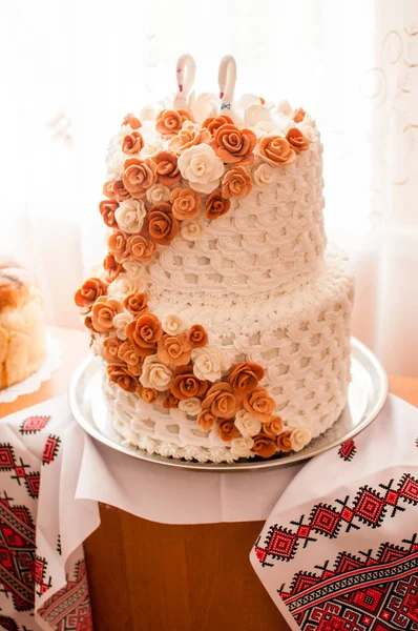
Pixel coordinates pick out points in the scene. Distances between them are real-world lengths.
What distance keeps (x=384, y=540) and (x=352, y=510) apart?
7 cm

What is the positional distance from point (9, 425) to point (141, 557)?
361 mm

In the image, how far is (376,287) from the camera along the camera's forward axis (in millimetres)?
1629

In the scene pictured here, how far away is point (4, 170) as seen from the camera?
2033 millimetres

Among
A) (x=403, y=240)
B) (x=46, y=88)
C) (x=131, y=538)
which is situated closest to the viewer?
(x=131, y=538)

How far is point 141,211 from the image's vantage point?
3.43 ft

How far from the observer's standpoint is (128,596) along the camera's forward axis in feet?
4.33

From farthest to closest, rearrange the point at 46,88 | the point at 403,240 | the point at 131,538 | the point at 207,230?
the point at 46,88 → the point at 403,240 → the point at 131,538 → the point at 207,230

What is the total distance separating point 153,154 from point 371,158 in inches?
25.1

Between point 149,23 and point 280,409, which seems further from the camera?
point 149,23

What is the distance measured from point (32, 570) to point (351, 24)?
1304 mm

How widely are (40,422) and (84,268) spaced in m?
0.72

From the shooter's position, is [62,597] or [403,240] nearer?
[62,597]

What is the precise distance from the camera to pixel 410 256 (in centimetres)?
156

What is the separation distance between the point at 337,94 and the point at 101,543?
106 centimetres

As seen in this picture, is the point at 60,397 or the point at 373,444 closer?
the point at 373,444

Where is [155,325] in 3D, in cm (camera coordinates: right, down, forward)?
(-8, 2, 106)

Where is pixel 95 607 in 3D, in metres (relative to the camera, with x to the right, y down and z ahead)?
(-0.23, 0.60, 1.39)

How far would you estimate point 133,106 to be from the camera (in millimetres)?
1714

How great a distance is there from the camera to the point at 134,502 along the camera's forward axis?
1.16 metres

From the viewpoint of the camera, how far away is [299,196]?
3.48ft

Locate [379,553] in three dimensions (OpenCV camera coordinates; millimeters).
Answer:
(270, 377, 1068)

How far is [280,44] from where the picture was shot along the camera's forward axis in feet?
4.93
